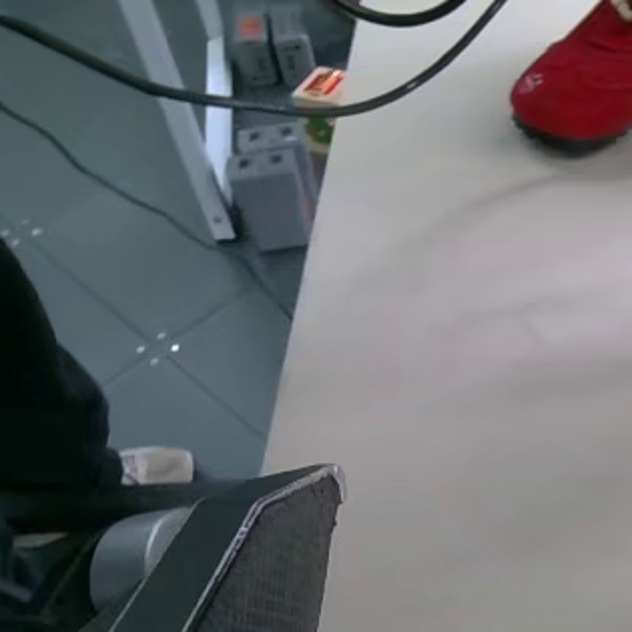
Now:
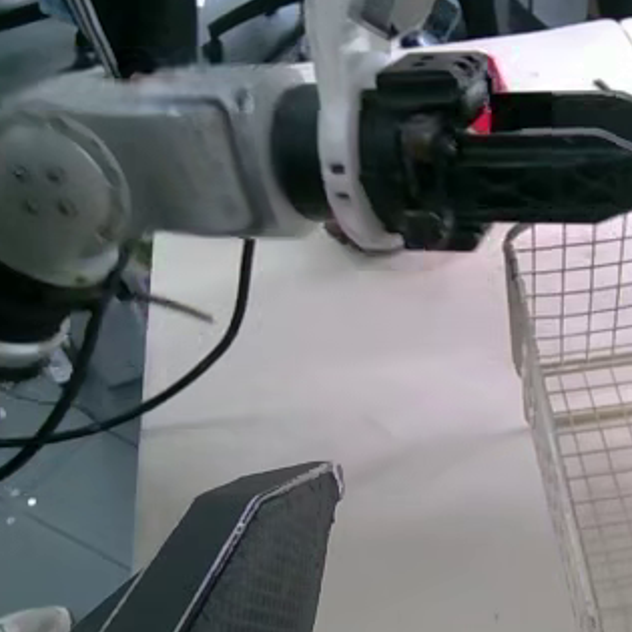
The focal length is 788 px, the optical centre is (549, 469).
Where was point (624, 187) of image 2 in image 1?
moved
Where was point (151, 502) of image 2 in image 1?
[303, 363]
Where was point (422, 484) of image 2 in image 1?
[575, 399]
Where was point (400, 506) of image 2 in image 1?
[549, 417]
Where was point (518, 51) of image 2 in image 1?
out of view
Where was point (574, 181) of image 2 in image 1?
moved
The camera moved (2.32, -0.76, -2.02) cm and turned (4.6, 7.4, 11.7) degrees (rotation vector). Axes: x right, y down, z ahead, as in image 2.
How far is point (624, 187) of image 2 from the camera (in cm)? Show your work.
Match in image 1: it moved, so can't triangulate
Depth by eye ≈ 23.0 cm
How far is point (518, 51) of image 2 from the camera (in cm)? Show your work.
Match in image 1: out of view, so can't triangulate
Depth by eye ≈ 68.7 cm
